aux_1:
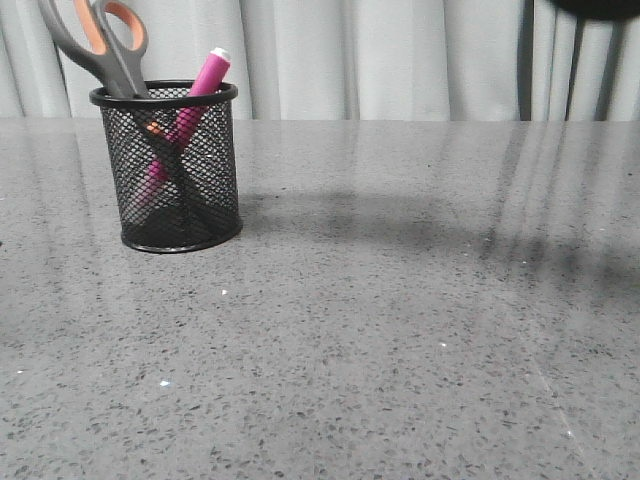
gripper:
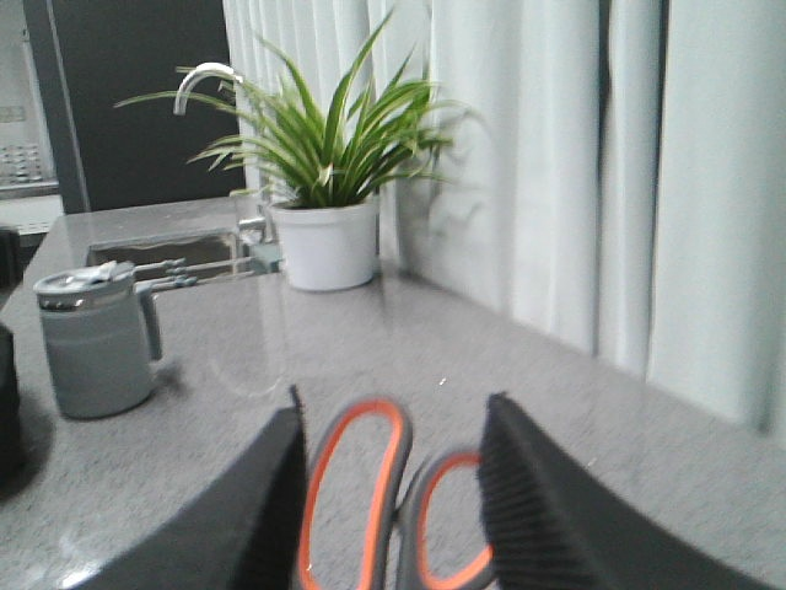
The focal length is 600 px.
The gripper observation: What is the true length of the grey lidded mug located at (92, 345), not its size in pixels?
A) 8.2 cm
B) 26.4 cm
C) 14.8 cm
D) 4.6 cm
C)
